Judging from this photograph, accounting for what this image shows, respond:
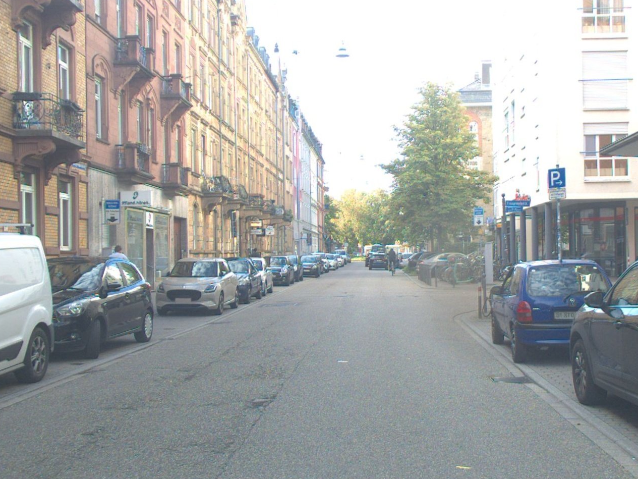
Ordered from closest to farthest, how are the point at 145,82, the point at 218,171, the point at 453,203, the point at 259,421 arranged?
1. the point at 259,421
2. the point at 145,82
3. the point at 218,171
4. the point at 453,203

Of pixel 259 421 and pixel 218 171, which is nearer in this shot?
pixel 259 421

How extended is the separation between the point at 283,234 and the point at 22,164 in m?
58.6

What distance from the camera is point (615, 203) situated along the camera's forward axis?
3474 centimetres

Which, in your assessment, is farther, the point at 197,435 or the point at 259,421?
the point at 259,421

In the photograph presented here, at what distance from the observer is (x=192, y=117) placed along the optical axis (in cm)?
4027

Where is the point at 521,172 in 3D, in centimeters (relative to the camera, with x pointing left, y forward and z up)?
(-1025, 4070, 323)

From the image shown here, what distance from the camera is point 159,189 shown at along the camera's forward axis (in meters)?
33.8

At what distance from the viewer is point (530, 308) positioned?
11249 millimetres

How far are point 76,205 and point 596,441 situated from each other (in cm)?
2077

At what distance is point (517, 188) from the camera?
136ft

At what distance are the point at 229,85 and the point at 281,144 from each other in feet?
92.4

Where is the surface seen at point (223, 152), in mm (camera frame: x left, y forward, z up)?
(5694, 49133, 4925)

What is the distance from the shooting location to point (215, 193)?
4210 centimetres

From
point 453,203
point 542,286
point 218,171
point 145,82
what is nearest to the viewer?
point 542,286

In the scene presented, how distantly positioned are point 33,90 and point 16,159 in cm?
256

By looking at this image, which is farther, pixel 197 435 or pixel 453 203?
pixel 453 203

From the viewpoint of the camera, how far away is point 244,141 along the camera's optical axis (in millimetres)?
55903

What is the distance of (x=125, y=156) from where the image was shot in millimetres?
29976

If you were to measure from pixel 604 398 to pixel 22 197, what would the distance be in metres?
17.4

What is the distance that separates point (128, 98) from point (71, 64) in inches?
206

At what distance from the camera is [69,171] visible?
24163 millimetres

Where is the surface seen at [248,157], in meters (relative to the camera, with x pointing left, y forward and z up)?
(4.91, 57.87, 5.53)
